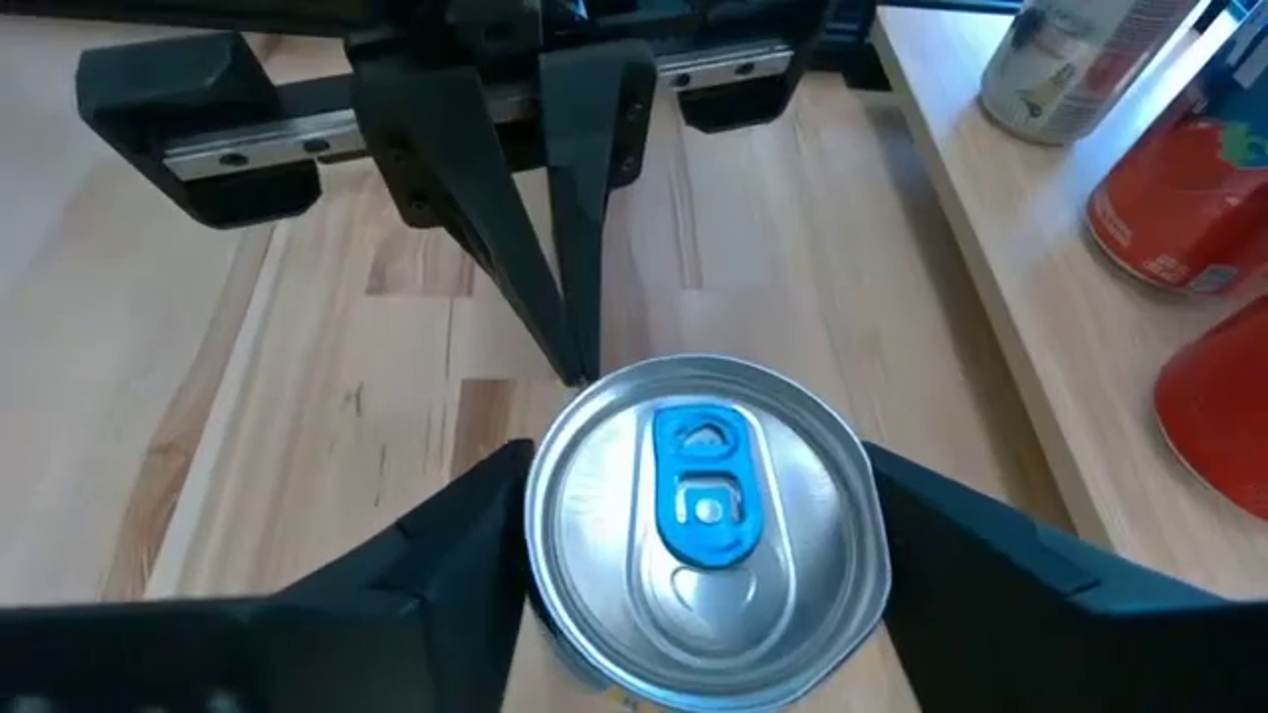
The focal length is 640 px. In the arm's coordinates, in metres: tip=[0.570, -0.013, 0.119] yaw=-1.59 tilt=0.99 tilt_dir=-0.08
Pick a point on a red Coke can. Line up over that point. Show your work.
Red Coke can: at (1213, 379)
Going straight down, the gripper lands at: (707, 467)
Gap right in the picture ≈ 0.167 m
Gap up in the picture ≈ 0.059 m
Picture right, in the arm's axes = (cos(yaw), sin(yaw)) = (cos(-1.59), sin(-1.59)) = (-0.019, -1.000)
Picture up, in the arm's axes = (-sin(yaw), cos(yaw)) = (1.000, -0.019)
Move = gap right × picture right + gap up × picture up = 0.167 × (-0.019, -1.000) + 0.059 × (1.000, -0.019) = (0.056, -0.168) m
Target = tip + move = (0.570, -0.013) + (0.056, -0.168) = (0.626, -0.181) m
Length of the move = √(0.056² + (-0.168)²) = 0.177 m
Lined up already (within 0.02 m)? 0.177 ≥ 0.02, so no
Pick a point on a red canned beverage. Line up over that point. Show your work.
Red canned beverage: at (1177, 204)
Going straight down, the gripper lands at: (707, 467)
Gap right in the picture ≈ 0.182 m
Gap up in the picture ≈ 0.128 m
Picture right, in the arm's axes = (cos(yaw), sin(yaw)) = (cos(-1.59), sin(-1.59)) = (-0.019, -1.000)
Picture up, in the arm's axes = (-sin(yaw), cos(yaw)) = (1.000, -0.019)
Move = gap right × picture right + gap up × picture up = 0.182 × (-0.019, -1.000) + 0.128 × (1.000, -0.019) = (0.125, -0.184) m
Target = tip + move = (0.570, -0.013) + (0.125, -0.184) = (0.695, -0.197) m
Length of the move = √(0.125² + (-0.184)²) = 0.222 m
Lined up already (within 0.02 m)? 0.222 ≥ 0.02, so no
